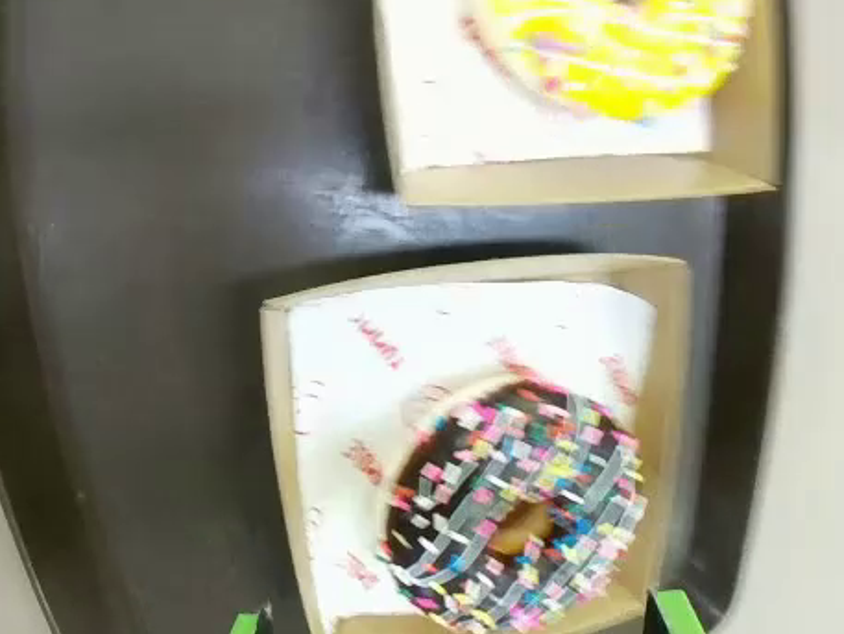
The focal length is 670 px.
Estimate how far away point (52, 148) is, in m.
0.17
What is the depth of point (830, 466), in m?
0.32
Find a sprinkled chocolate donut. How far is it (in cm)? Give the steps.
Position in the image: (518, 503)
Endpoints: (451, 629), (573, 394)
Apparent size = sqrt((573 - 451)^2 + (629 - 394)^2) = 265 px
Real size: about 9.1 cm
Depth = focal length * real size / apparent size = 670 * 9.1 / 265 = 23.0 cm
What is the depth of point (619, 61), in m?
0.17
